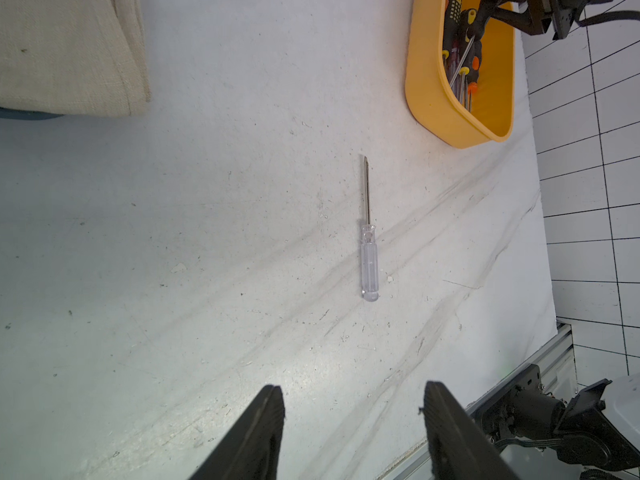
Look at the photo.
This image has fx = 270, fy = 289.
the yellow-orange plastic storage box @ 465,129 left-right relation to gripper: Right.
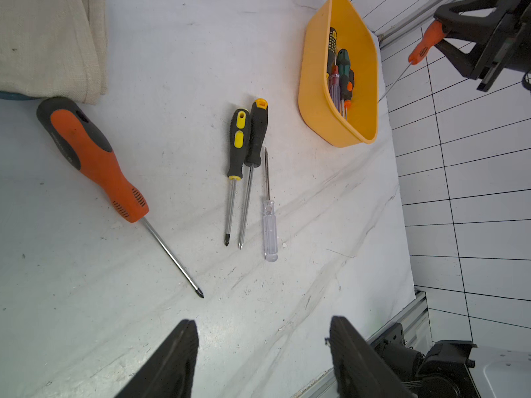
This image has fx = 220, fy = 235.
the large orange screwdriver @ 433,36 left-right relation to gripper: Right.
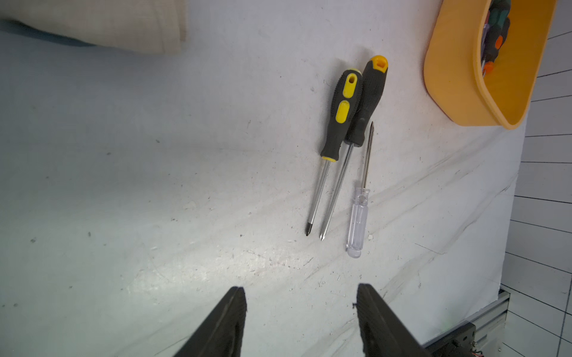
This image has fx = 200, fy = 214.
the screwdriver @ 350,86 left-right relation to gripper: Right.
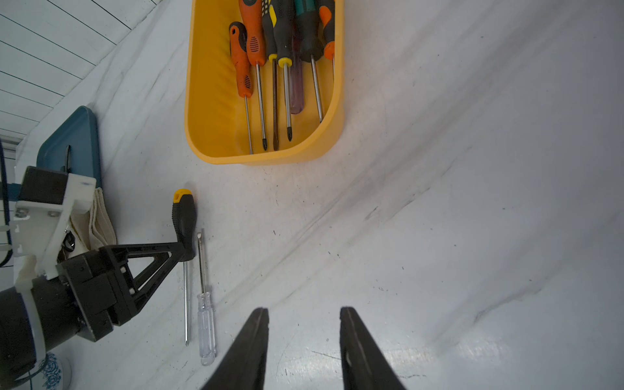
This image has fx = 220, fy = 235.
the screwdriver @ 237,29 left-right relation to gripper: Left.
